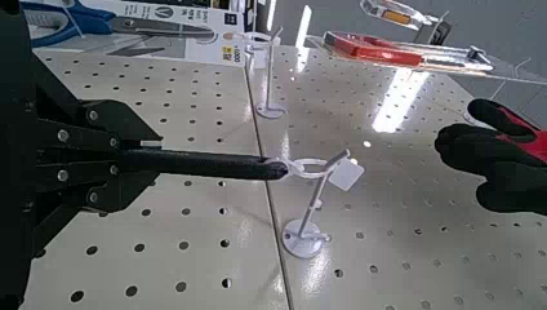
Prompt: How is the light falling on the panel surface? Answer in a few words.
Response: Bright, with shiny glare spots

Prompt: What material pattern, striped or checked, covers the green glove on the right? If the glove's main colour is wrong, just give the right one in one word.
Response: Black

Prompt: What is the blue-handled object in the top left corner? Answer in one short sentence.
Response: It is a pair of scissors.

Prompt: The point at (207, 163) — depth? (in meters) A rough figure will do.
Response: approx. 0.12 m

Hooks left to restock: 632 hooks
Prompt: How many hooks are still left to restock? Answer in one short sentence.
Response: There are 632 hooks left to restock.

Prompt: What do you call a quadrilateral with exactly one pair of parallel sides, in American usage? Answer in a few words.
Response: A trapezoid

